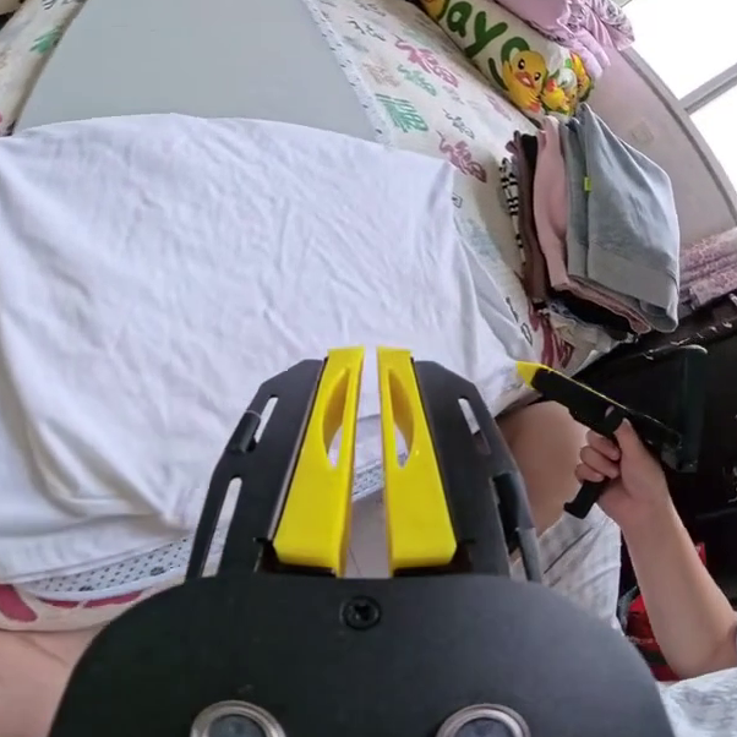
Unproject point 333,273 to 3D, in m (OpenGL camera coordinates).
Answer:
(-0.032, 0.087, -0.310)

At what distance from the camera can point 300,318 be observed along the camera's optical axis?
11.09 inches

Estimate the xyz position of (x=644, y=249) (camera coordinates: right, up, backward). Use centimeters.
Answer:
(49.3, 20.3, -47.1)

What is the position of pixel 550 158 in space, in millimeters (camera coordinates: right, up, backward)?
(350, 395, -526)

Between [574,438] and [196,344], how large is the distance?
47.3cm

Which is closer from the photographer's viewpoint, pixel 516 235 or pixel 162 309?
pixel 162 309

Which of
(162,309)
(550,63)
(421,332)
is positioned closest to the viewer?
(162,309)

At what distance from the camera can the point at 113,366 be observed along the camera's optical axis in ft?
0.629

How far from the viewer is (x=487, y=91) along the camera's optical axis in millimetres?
898

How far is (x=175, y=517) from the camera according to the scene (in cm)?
20.0

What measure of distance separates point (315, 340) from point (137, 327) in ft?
0.457

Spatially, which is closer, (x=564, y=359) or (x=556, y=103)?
(x=564, y=359)

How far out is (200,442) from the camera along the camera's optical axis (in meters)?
0.217

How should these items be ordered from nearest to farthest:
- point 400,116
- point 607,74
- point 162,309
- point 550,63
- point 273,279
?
point 162,309, point 273,279, point 400,116, point 550,63, point 607,74

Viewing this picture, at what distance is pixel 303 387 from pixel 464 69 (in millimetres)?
1320

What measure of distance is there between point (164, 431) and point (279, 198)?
0.227 meters

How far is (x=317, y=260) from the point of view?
0.996 ft

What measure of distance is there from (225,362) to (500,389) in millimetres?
330

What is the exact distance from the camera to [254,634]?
0.044 metres

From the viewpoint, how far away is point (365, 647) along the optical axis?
0.143 ft

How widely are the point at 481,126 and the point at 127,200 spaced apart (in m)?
0.814

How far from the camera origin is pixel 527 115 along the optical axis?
1040 millimetres

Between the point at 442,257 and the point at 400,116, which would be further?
the point at 400,116
